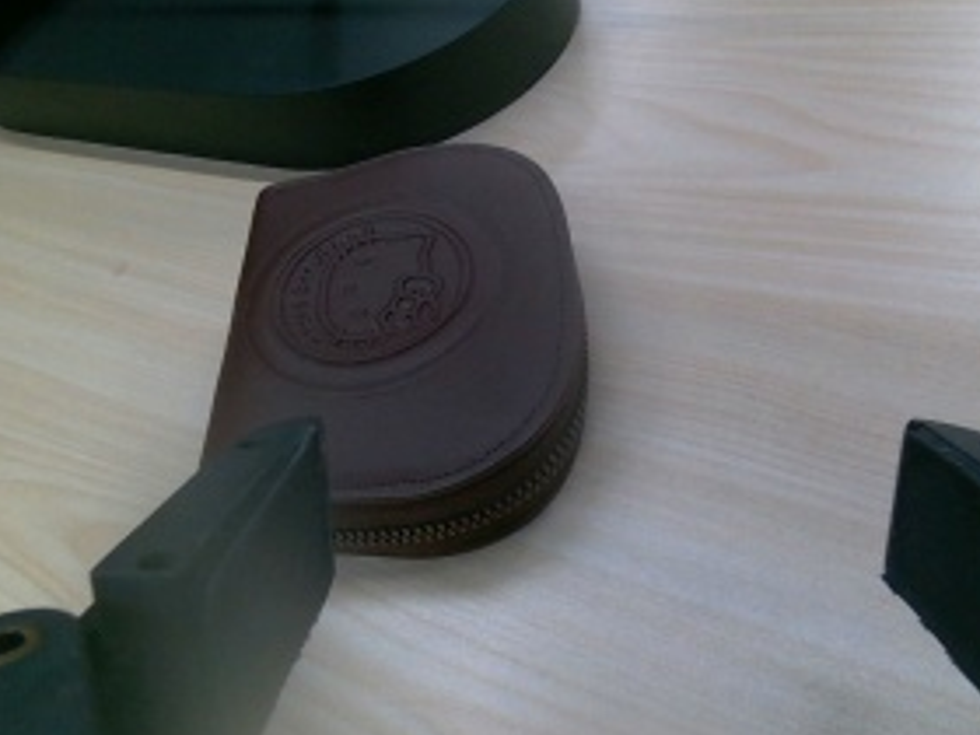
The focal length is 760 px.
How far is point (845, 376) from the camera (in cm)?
17.3
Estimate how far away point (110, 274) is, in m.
0.248
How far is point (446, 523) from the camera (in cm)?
15.5
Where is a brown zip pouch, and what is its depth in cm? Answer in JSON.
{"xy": [404, 334], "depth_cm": 16.9}
